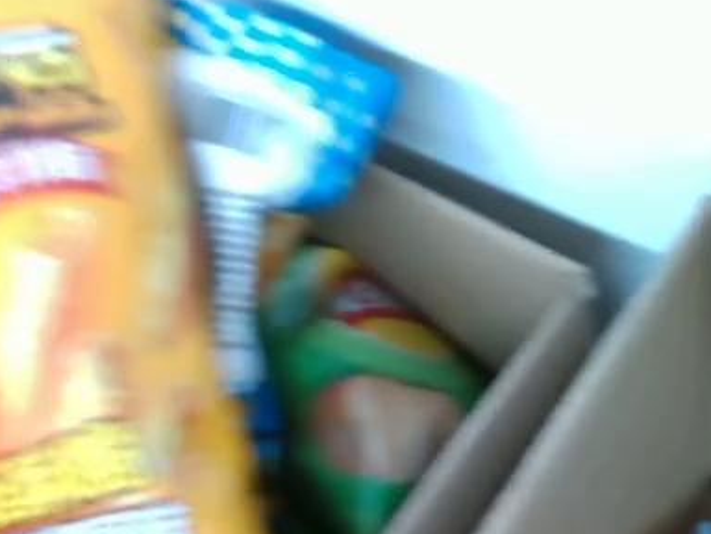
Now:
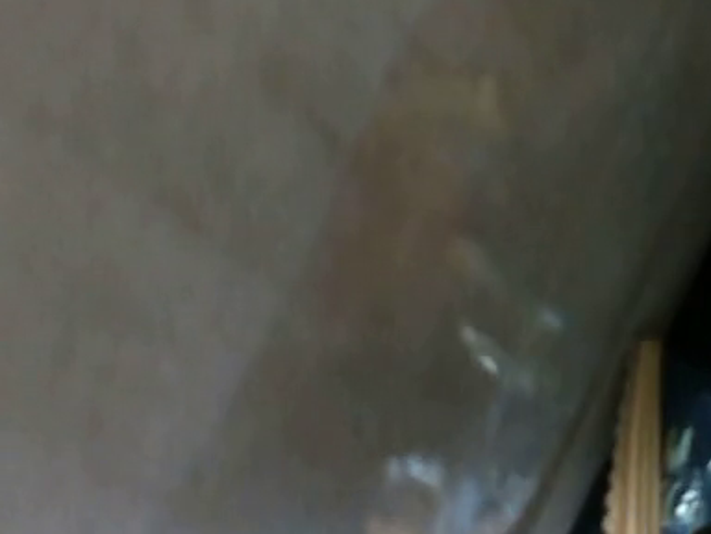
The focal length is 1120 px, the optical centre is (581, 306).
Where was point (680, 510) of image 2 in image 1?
out of view
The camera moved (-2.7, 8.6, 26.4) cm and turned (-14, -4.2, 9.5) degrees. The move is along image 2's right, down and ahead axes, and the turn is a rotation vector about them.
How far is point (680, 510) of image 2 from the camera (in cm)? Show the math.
In image 1: out of view, so can't triangulate
Depth ≈ 15.8 cm
